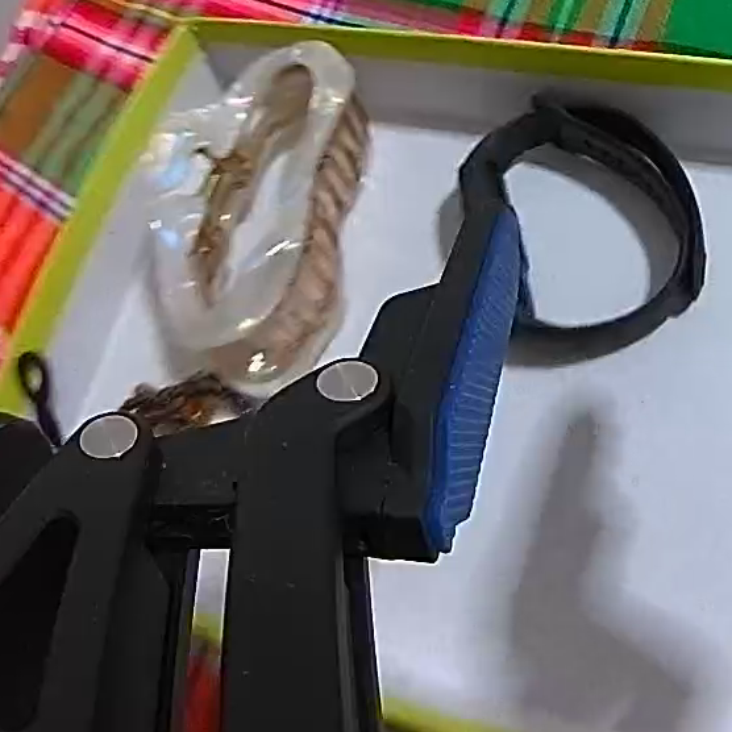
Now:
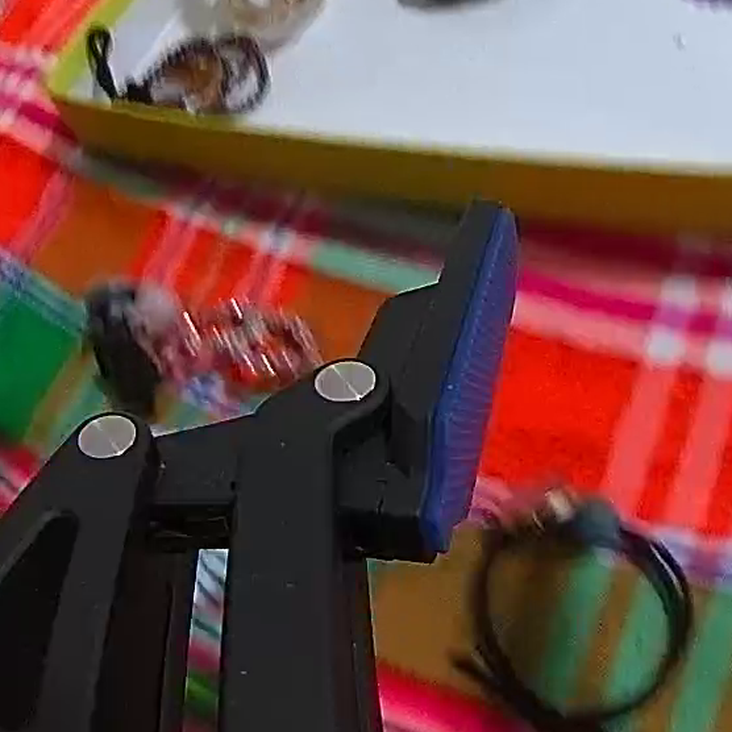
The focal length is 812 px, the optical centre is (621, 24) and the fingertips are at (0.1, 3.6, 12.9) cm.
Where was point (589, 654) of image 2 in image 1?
out of view
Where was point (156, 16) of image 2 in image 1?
[107, 295]
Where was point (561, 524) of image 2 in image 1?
out of view
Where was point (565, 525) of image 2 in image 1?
out of view
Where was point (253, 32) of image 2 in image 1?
[238, 384]
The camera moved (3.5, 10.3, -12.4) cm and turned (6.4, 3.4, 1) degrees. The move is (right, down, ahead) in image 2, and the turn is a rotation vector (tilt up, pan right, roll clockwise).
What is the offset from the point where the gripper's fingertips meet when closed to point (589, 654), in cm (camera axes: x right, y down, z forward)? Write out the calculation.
Same point in image 1: out of view, so can't triangulate
Estimated depth ≈ 13.6 cm
Right of the camera ≈ -0.7 cm
Down from the camera ≈ 13.6 cm
From the fingertips = (right, down, depth) - fingertips = (-0.7, 13.6, 13.6) - (0.1, 3.6, 12.9) = (-0.8, 10.0, 0.7) cm
Is that point where the fingertips would close? no
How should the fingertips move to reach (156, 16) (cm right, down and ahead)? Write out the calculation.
Same point in image 1: (107, 295)
Lens distortion: too large to triangulate
Estimated depth ≈ 29.4 cm
Right of the camera ≈ -19.1 cm
Down from the camera ≈ -0.3 cm
From the fingertips = (right, down, depth) - fingertips = (-19.1, -0.3, 29.4) - (0.1, 3.6, 12.9) = (-19.2, -3.9, 16.5) cm
Is that point where the fingertips would close? no
